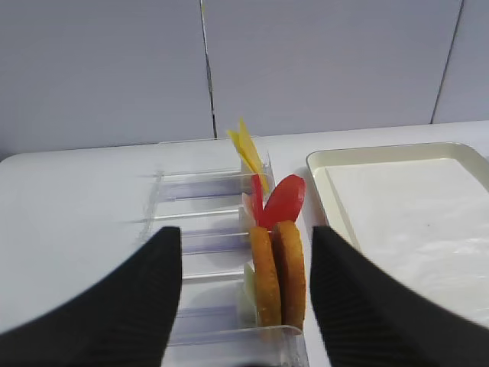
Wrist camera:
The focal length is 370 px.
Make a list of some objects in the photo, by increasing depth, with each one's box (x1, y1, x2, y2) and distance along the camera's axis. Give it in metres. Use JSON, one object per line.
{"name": "white dish rack", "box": [141, 164, 308, 367], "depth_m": 0.375}
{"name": "red plastic object", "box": [251, 174, 264, 226], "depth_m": 0.421}
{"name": "red plastic object", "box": [260, 174, 306, 230], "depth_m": 0.435}
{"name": "yellow plastic object", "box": [227, 118, 269, 193], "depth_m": 0.512}
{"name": "beige tray", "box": [306, 142, 489, 251], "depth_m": 0.599}

